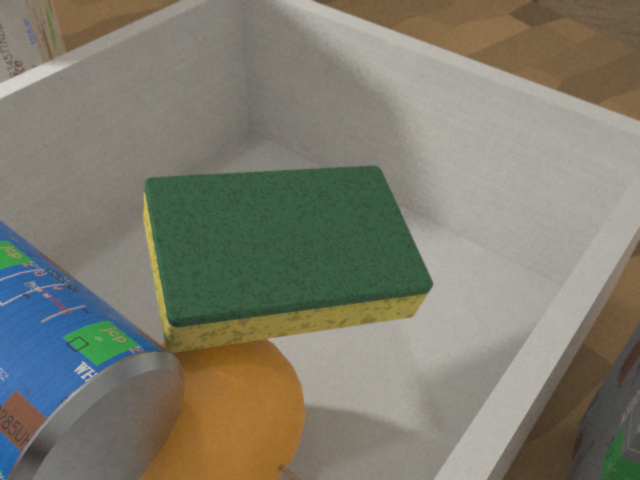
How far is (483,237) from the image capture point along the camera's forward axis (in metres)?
0.423

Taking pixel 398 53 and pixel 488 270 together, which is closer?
pixel 398 53

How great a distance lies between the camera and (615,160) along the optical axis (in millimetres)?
336

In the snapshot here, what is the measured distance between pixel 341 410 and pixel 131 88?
0.228 meters

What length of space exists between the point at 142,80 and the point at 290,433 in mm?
241

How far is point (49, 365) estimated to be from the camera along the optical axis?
193mm

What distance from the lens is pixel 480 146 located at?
1.259 ft

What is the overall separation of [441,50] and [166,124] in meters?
0.186

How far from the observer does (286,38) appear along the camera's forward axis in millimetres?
432

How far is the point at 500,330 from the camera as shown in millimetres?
379

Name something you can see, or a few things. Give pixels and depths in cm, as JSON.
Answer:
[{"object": "sponge", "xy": [278, 254], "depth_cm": 27.1}]

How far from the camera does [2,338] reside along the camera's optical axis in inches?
7.82

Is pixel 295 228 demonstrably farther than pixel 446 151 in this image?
No

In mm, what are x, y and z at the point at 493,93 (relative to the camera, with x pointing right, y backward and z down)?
(96, -358, -81)

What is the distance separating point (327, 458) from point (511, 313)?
0.477ft

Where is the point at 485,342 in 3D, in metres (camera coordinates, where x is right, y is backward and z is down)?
(0.095, -0.373, 0.059)

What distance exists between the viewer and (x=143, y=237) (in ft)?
1.396

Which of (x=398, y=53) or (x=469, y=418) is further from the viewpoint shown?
(x=398, y=53)
